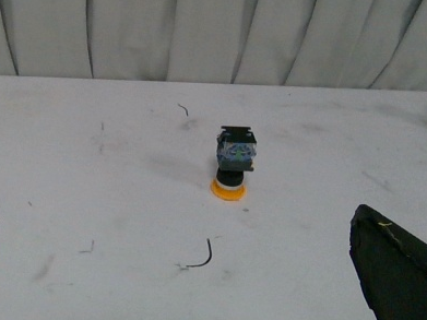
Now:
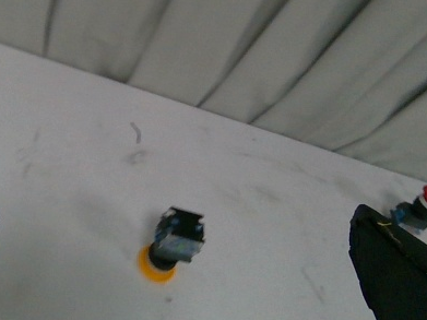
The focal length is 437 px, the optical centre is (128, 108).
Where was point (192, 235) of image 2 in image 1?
[245, 139]
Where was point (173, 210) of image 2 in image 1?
[223, 128]
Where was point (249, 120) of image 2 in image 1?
[281, 82]
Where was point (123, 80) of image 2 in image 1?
[162, 78]
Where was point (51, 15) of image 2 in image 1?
[89, 37]
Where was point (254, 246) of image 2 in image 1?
[313, 164]
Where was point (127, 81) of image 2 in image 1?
[165, 78]
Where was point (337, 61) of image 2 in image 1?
out of view
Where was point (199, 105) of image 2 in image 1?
[232, 81]
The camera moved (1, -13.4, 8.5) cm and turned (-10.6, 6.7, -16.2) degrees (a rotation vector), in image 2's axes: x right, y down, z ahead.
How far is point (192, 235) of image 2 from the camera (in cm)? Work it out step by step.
In image 1: (245, 139)
Lens distortion: small
Without the rotation = (245, 139) rotated by (10.6, -6.7, 16.2) degrees = (190, 83)
Parallax in y = 83 - 235 = -152 px
Pixels from centre = 83 - 108 = -25 px
Depth = (focal length * move down - pixels from centre * move ahead) / parallax = (437 * (-13.4) - (-25) * 8.5) / (-152) = (-5855.8 - (-212.5)) / (-152) = -5643.3 / (-152) = 37.1 cm
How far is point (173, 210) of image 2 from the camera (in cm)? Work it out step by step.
In image 1: (223, 128)
Lens distortion: small
Without the rotation = (223, 128) rotated by (10.6, -6.7, 16.2) degrees = (173, 66)
Parallax in y = 66 - 210 = -144 px
Pixels from centre = 66 - 108 = -42 px
Depth = (focal length * move down - pixels from centre * move ahead) / parallax = (437 * (-13.4) - (-42) * 8.5) / (-144) = (-5855.8 - (-357)) / (-144) = -5498.8 / (-144) = 38.2 cm
